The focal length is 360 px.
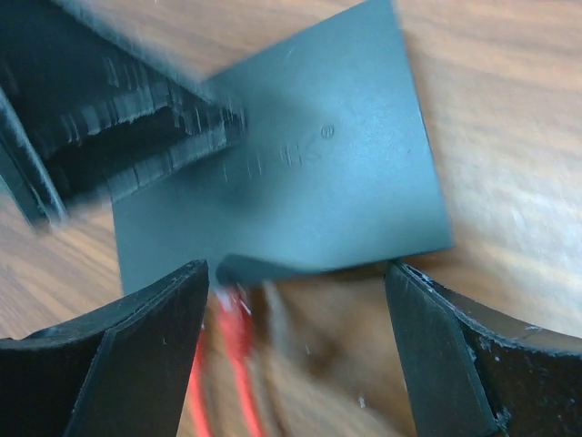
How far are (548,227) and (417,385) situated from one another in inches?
3.03

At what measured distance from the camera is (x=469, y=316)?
0.091m

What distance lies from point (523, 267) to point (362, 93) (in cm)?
8.9

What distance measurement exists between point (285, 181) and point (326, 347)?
0.077 m

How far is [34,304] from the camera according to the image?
253 mm

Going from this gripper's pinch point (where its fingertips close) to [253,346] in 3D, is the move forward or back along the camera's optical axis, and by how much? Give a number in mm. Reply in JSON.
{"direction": "forward", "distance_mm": 29}

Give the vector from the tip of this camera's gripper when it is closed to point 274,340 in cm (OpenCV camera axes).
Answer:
(-1.0, 3.9, 2.4)

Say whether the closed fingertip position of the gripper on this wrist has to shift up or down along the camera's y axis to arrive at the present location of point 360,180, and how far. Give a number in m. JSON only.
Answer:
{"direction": "up", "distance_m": 0.034}

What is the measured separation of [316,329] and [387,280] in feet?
0.142

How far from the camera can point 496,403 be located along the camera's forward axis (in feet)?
0.214

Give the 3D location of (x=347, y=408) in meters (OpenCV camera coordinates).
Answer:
(0.022, 0.081, 0.157)

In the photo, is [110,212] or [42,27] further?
[110,212]

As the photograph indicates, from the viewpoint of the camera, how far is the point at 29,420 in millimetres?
56

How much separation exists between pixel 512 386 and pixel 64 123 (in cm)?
12.8

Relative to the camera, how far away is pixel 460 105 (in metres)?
0.145

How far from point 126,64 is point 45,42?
0.070 feet

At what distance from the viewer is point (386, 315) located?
6.00 inches

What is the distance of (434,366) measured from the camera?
94 mm

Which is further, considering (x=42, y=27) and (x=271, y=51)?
(x=271, y=51)

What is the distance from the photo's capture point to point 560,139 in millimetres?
130

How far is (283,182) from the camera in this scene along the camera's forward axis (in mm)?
147

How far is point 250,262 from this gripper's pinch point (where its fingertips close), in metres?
0.019

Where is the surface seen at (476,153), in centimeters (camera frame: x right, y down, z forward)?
(7.1, -2.8, 14.1)

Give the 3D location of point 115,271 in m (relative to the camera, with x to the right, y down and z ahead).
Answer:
(-0.113, 0.029, 0.220)

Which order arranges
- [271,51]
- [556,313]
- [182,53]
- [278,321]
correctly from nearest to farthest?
[556,313]
[271,51]
[278,321]
[182,53]

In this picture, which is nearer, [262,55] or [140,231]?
[262,55]

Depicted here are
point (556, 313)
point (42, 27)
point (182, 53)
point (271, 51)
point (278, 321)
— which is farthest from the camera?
point (182, 53)
